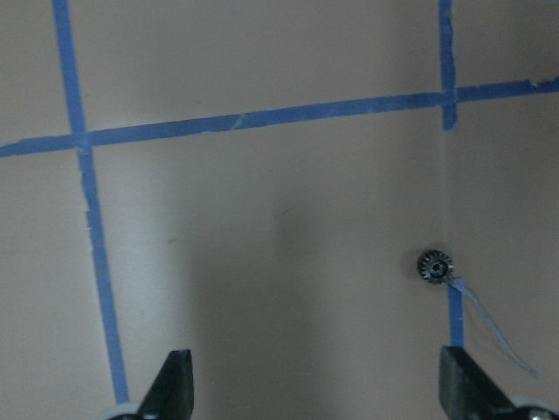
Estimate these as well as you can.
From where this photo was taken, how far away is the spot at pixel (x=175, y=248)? 280 mm
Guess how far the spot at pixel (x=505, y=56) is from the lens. 266 mm
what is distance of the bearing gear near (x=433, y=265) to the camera 281 mm
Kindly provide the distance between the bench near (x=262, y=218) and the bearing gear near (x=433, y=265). 123 mm
